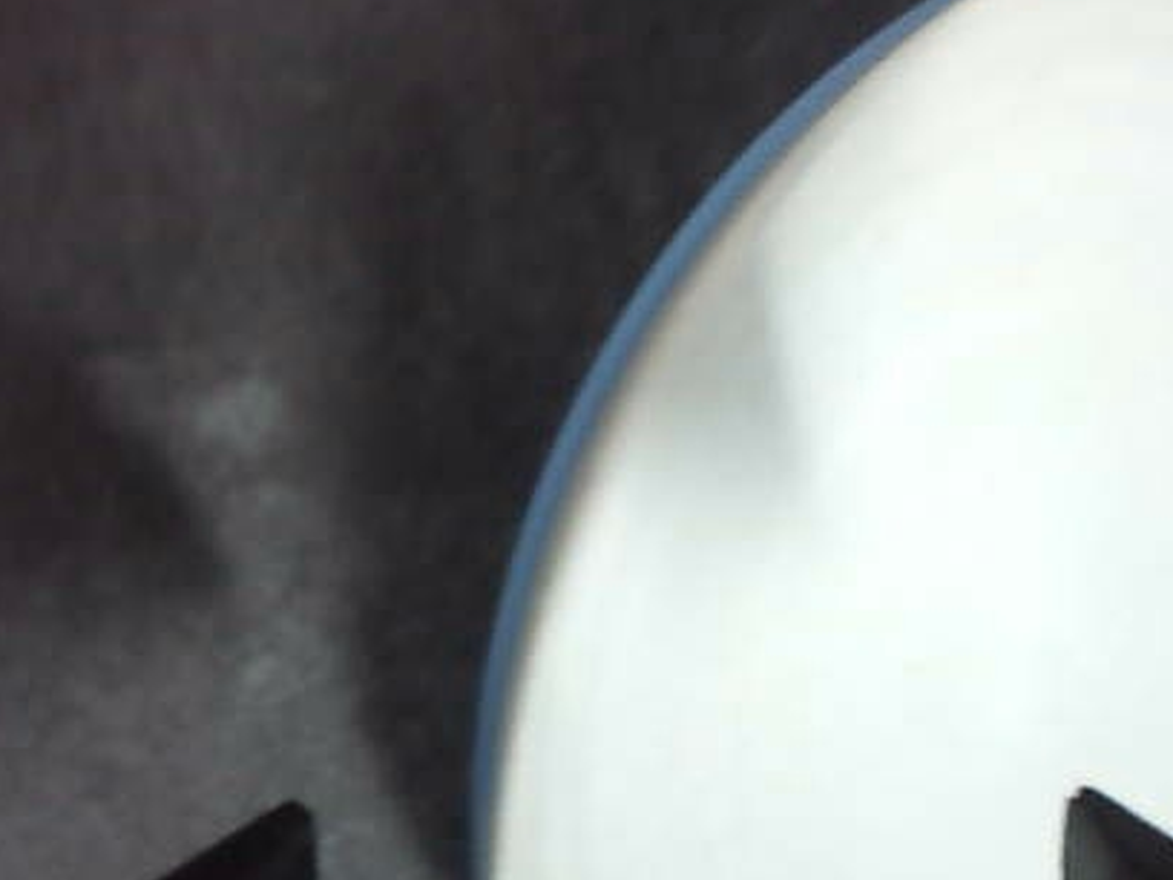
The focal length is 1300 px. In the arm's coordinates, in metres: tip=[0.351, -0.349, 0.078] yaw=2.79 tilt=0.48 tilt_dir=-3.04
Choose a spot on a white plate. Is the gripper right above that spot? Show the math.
White plate: at (1105, 418)
Spot straight below the gripper: (577, 728)
Gap right in the picture ≈ 0.083 m
Gap up in the picture ≈ 0.033 m
Picture right, in the arm's axes = (cos(yaw), sin(yaw)) = (cos(2.79), sin(2.79)) = (-0.939, 0.344)
Picture up, in the arm's axes = (-sin(yaw), cos(yaw)) = (-0.344, -0.939)
Move = gap right · picture right + gap up · picture up = 0.083 · (-0.939, 0.344) + 0.033 · (-0.344, -0.939) = (-0.089, -0.002) m
Goal = tip + move = (0.351, -0.349) + (-0.089, -0.002) = (0.262, -0.351) m
Distance to move = √((-0.089)² + (-0.002)²) = 0.089 m
Lined up (within 0.02 m)? 0.089 ≥ 0.02, so no
